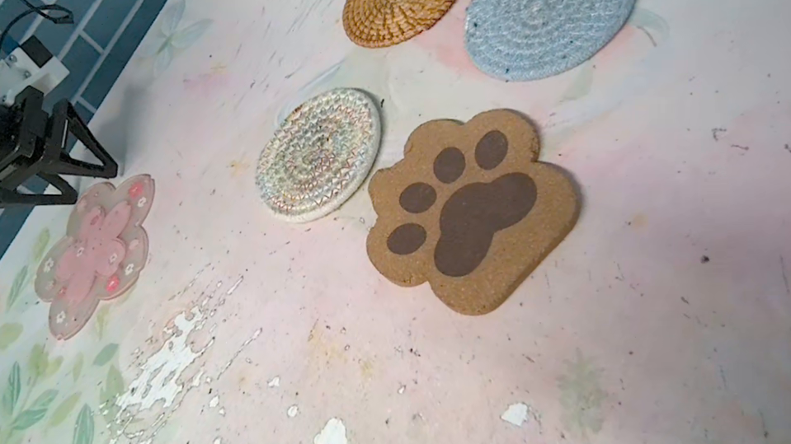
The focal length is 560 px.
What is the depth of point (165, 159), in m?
0.533
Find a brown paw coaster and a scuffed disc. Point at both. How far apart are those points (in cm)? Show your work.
Brown paw coaster: pixel (478, 210), depth ≈ 32.0 cm
Scuffed disc: pixel (318, 155), depth ≈ 41.5 cm
Difference in the image plane ≈ 10.0 cm
Depth difference = 41.5 - 32.0 = 9.5 cm
Distance = √(difference in the image plane² + depth difference²) = √(10.0² + 9.5²) = 13.8 cm
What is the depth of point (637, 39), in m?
0.319
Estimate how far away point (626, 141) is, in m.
0.296
